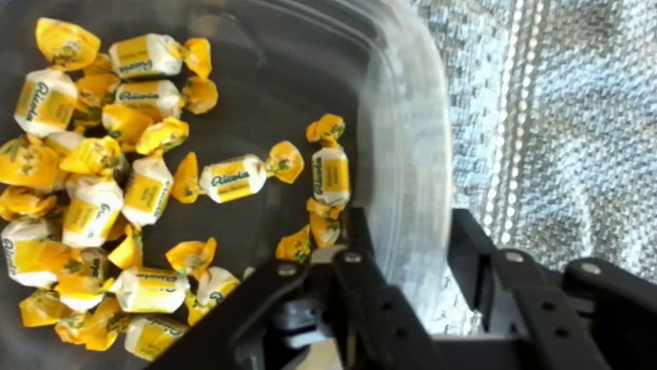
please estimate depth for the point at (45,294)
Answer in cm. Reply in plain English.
In this image, the depth of the point at (45,294) is roughly 16.7 cm.
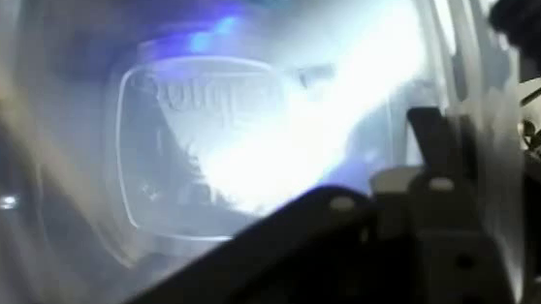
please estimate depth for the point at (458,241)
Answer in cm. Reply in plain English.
In this image, the depth of the point at (458,241) is roughly 10.3 cm.
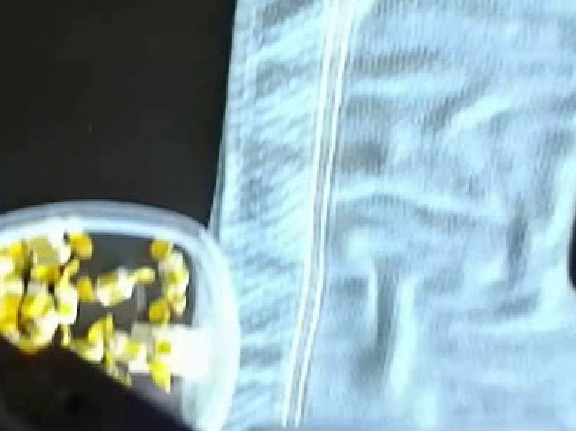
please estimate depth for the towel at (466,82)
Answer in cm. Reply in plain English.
In this image, the depth of the towel at (466,82) is roughly 64.1 cm.
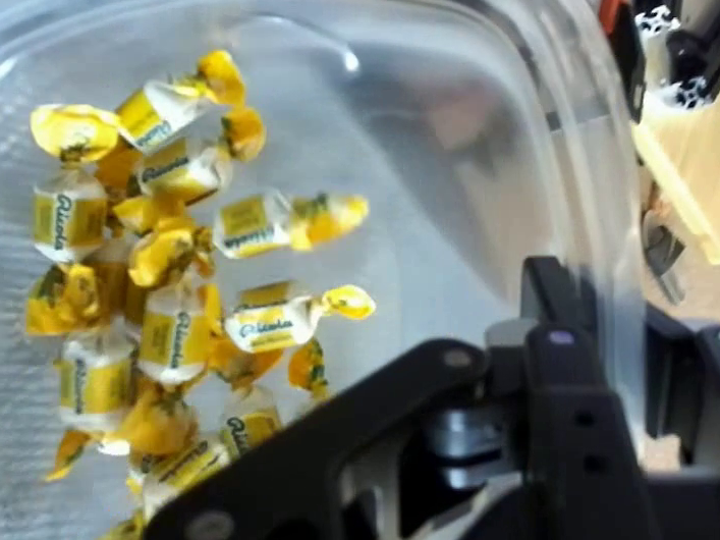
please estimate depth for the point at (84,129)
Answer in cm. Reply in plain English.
In this image, the depth of the point at (84,129) is roughly 20.2 cm.
